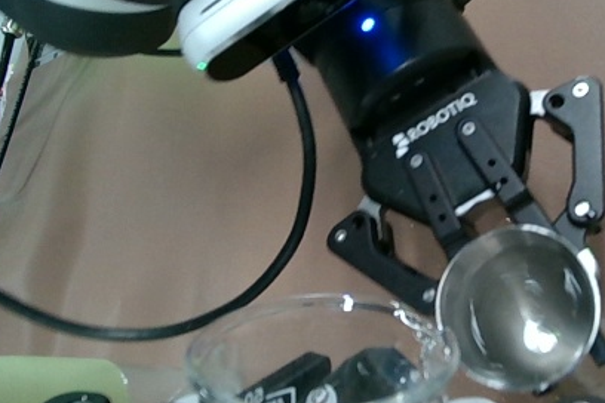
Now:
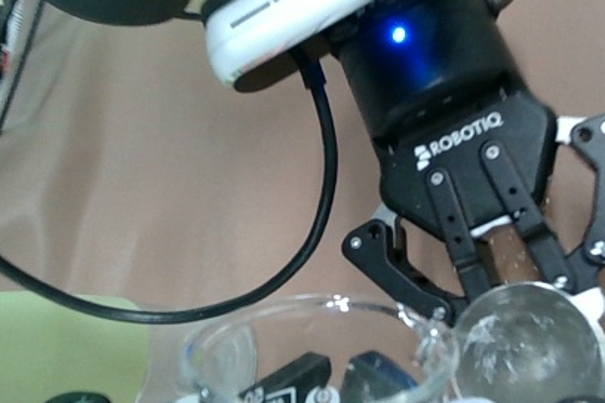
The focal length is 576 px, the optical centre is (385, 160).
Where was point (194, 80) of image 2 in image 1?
[176, 139]
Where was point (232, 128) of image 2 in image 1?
[213, 181]
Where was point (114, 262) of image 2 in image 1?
[101, 328]
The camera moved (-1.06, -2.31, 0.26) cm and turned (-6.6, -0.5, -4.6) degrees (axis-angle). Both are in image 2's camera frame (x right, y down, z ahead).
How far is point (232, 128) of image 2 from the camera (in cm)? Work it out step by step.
Match in image 1: (213, 181)
Lens distortion: small
With the camera's turn undone = (213, 181) rotated by (6.6, 0.5, 4.6) degrees = (219, 101)
Shift in y = 101 - 128 = -27 px
Pixels from centre = 101 - 160 = -59 px
Depth = (focal length · move down - pixels from centre · move ahead) / shift = (576 · (-2.31) - (-59) · 0.26) / (-27) = (-1330.56 - (-15.34)) / (-27) = -1315.22 / (-27) = 48.7 cm
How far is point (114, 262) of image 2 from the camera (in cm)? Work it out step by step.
Match in image 1: (101, 328)
Lens distortion: small
With the camera's turn undone = (101, 328) rotated by (6.6, 0.5, 4.6) degrees = (104, 235)
Shift in y = 235 - 262 = -27 px
Pixels from centre = 235 - 160 = 75 px
Depth = (focal length · move down - pixels from centre · move ahead) / shift = (576 · (-2.31) - 75 · 0.26) / (-27) = (-1330.56 - 19.5) / (-27) = -1350.06 / (-27) = 50.0 cm
